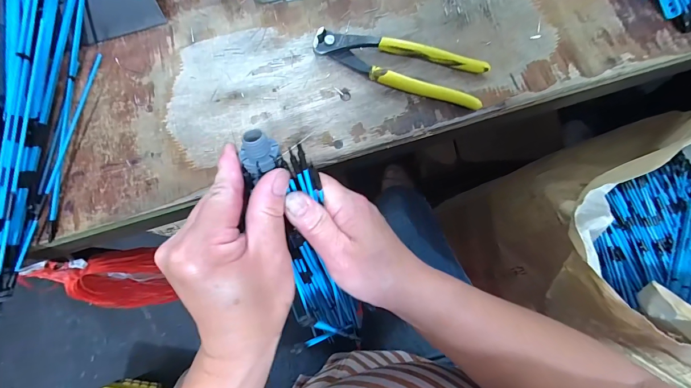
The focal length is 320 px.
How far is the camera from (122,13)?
317mm

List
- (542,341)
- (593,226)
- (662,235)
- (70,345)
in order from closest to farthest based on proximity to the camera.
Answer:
(542,341), (593,226), (662,235), (70,345)

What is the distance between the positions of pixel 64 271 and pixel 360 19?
0.428 m

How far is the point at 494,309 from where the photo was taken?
0.759 feet

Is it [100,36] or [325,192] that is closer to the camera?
[325,192]

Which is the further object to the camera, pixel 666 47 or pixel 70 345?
pixel 70 345

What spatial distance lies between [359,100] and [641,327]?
0.293 meters

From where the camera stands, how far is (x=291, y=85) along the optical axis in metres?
0.311

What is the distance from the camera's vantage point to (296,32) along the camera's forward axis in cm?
32.4

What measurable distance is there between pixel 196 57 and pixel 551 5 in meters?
0.366

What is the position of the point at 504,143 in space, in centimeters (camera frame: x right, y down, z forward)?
(38.3, -12.1, 77.1)

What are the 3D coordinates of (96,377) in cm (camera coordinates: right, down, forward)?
(-77.0, 56.8, 99.1)

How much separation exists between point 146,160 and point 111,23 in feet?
0.496

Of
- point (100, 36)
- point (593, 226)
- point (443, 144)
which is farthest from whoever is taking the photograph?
point (443, 144)

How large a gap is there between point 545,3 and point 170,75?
387 millimetres

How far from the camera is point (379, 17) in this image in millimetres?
328

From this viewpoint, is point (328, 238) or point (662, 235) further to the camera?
point (662, 235)

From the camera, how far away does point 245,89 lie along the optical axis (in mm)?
310

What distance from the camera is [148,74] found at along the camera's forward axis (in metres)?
0.314

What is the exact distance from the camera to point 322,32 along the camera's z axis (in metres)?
0.310

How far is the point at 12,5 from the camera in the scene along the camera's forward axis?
0.860 feet

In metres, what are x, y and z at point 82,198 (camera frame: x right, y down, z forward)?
(-0.233, 0.004, 0.283)

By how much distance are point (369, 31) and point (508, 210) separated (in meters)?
0.332
